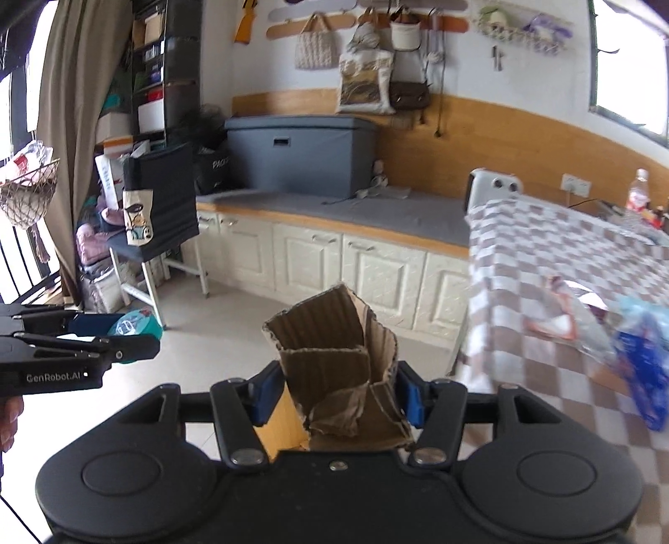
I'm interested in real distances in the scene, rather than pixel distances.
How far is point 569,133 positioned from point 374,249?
1188 mm

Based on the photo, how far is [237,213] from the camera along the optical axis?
1391 mm

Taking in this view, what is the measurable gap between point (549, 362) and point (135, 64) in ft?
7.615

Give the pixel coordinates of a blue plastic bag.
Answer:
(644, 360)

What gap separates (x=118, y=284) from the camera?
1430 millimetres

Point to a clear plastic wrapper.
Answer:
[573,309]

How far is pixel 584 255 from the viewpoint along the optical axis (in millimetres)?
475

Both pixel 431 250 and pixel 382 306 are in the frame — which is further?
pixel 382 306

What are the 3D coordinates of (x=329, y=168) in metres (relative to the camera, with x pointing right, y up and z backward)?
(-0.056, 0.556, -1.338)

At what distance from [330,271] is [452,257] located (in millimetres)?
534

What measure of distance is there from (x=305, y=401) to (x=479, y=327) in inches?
9.35

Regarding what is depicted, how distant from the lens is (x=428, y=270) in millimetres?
1179

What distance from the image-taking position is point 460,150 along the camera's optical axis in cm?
138.9

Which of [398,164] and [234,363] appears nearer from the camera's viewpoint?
[234,363]

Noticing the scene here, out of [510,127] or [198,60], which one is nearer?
[510,127]

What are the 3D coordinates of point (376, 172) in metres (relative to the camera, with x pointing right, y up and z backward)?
(0.182, 0.630, -1.576)

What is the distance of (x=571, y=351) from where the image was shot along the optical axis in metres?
0.258

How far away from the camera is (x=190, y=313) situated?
1496mm

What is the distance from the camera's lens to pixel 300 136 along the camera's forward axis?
130.6cm
